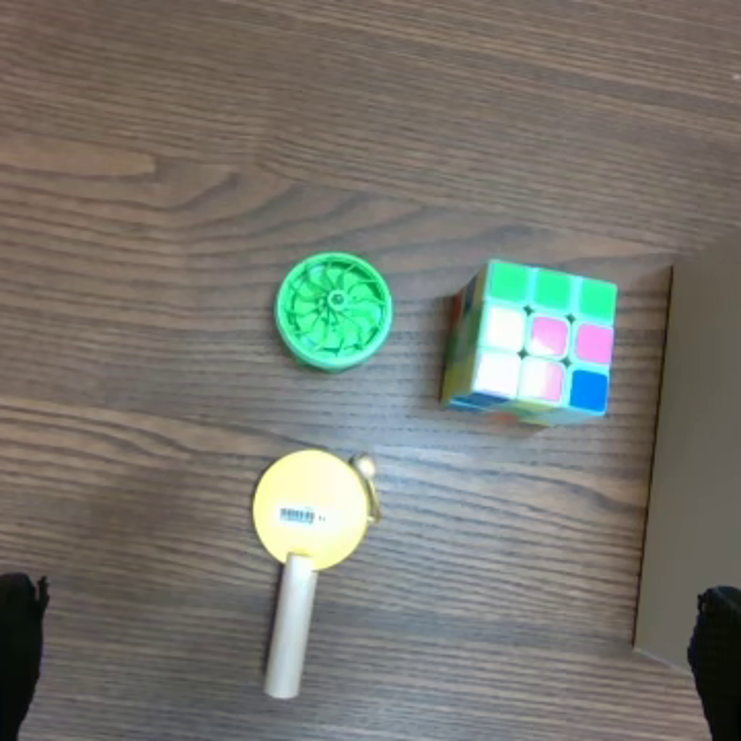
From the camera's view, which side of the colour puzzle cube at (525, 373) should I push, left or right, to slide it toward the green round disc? right
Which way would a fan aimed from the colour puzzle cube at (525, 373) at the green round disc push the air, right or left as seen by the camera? left
